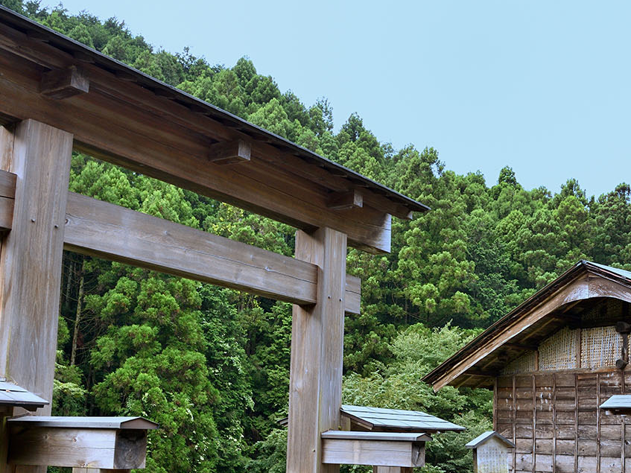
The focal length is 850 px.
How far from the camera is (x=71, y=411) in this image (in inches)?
921

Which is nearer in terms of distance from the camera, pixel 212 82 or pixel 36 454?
pixel 36 454

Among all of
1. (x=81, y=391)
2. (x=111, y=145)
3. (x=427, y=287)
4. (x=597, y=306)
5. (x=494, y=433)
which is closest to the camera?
(x=111, y=145)

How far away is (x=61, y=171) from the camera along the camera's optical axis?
5.68 meters

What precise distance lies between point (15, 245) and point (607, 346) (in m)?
10.8

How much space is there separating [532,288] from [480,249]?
9.22 feet

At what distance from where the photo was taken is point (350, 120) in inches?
1756

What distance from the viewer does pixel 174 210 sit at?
88.7 ft

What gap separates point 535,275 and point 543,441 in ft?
73.0

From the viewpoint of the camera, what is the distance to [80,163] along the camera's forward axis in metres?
29.2

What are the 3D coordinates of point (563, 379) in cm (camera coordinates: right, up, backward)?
(426, -246, -1419)

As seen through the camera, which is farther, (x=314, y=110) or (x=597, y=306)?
(x=314, y=110)

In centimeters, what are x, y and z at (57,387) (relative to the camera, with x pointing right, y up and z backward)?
(-587, -351, -2044)

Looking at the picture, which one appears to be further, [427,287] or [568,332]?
[427,287]

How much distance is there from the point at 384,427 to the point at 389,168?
33462 mm

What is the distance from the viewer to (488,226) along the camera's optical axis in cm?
3914

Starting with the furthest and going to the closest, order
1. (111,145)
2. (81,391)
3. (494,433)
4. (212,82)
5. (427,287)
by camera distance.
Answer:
(212,82), (427,287), (81,391), (494,433), (111,145)

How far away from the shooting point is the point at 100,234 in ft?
19.5

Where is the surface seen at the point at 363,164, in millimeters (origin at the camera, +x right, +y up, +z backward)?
(2117, 3063, -36870)

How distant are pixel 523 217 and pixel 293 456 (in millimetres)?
33849

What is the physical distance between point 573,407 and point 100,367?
14965mm

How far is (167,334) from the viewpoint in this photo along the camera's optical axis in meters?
25.4

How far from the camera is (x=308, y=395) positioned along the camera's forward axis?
7485 mm
